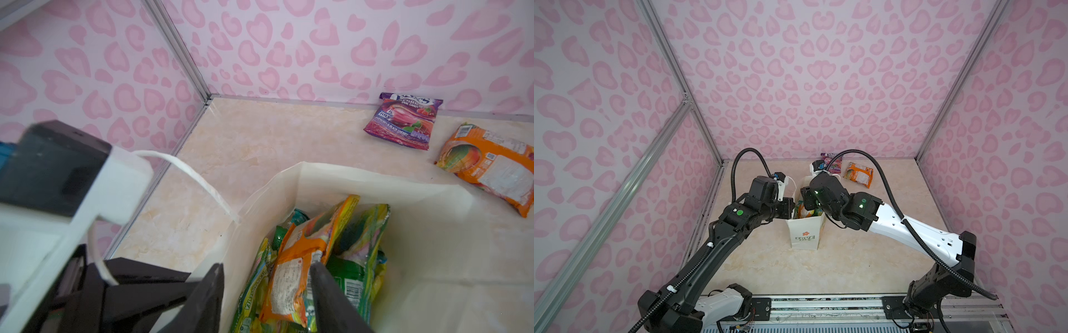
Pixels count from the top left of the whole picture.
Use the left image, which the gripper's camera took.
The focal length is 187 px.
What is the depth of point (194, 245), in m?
0.436
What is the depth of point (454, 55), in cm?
38.2
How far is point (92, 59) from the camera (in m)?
0.442
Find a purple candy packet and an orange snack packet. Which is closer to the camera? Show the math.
Purple candy packet: at (403, 120), depth: about 41.9 cm
Orange snack packet: at (297, 248), depth: about 21.6 cm
Compare the depths: 21.6 < 41.9
Closer to the camera: orange snack packet
